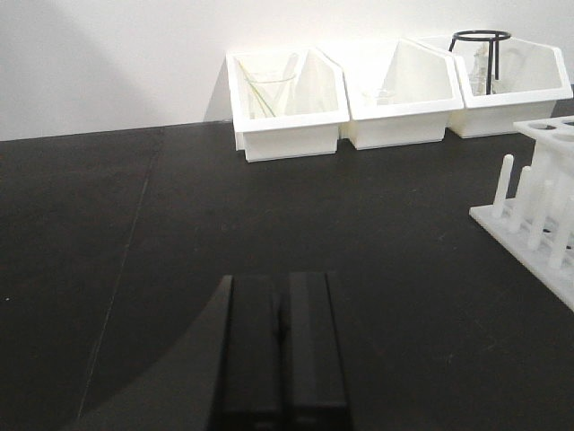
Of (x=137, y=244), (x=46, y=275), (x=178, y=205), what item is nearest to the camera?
(x=46, y=275)

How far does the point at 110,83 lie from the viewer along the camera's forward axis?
74.7cm

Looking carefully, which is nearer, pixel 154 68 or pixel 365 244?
pixel 365 244

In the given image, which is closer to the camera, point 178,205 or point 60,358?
point 60,358

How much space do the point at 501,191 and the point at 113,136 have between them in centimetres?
60.1

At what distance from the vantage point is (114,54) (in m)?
0.728

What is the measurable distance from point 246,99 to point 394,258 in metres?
0.318

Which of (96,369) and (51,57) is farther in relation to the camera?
(51,57)

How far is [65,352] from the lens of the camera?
13.01 inches

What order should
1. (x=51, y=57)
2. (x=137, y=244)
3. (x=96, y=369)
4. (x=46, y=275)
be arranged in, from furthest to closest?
(x=51, y=57) → (x=137, y=244) → (x=46, y=275) → (x=96, y=369)

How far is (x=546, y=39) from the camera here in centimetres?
80.3

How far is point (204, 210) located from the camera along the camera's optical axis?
1.664ft

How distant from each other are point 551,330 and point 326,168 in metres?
0.328

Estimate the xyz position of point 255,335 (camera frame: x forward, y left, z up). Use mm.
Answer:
(91, 4, -29)

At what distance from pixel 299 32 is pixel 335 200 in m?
0.372

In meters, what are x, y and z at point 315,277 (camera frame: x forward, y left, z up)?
(0.107, -0.010, -0.021)

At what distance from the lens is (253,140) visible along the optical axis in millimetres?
597

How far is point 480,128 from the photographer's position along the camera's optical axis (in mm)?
634

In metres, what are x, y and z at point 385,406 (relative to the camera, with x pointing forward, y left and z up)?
(0.068, -0.017, -0.033)

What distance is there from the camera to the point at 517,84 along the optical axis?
69.8 centimetres

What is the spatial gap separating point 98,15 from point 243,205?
42.7cm

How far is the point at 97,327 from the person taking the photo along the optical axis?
35.2 centimetres

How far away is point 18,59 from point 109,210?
0.376 metres
